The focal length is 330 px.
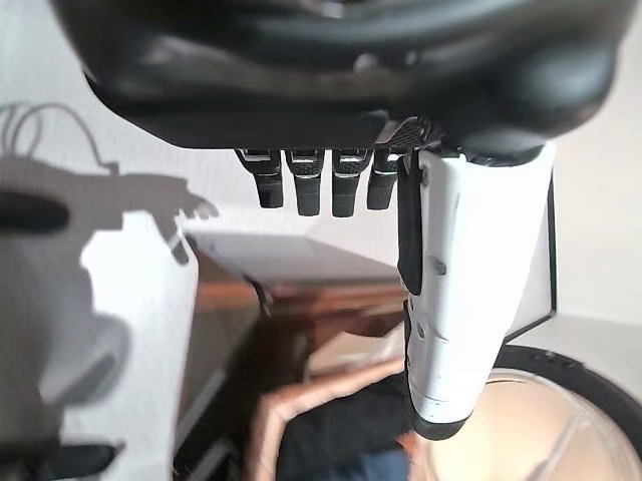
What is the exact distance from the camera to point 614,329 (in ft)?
4.600

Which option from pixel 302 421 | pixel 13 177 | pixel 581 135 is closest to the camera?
pixel 302 421

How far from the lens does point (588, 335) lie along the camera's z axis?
1370 mm

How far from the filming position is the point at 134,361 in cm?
55.1

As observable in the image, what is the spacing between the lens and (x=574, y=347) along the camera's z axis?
1.288m

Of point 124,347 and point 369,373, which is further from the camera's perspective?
point 124,347

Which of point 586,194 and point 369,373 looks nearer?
point 369,373

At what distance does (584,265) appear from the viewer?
148.4cm

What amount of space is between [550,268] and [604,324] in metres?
0.317

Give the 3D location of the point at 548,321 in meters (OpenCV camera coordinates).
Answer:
(1.027, 0.393, 1.508)

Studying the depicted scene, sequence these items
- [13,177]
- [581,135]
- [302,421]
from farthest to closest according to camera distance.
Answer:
1. [581,135]
2. [13,177]
3. [302,421]

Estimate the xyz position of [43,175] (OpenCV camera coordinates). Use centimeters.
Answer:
(-42.6, -9.2, 48.1)

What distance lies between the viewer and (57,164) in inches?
19.27

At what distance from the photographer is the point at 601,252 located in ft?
4.671

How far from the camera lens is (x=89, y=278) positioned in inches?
20.53

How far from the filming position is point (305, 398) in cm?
29.8

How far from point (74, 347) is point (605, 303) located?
1.899m

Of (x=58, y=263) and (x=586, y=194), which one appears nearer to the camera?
(x=58, y=263)

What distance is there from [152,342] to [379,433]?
0.419m

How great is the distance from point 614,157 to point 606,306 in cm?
65.4

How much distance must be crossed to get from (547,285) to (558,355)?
1225 millimetres

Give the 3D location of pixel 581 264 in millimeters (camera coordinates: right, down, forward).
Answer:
(1173, 124, 1494)

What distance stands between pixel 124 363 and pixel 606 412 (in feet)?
2.575
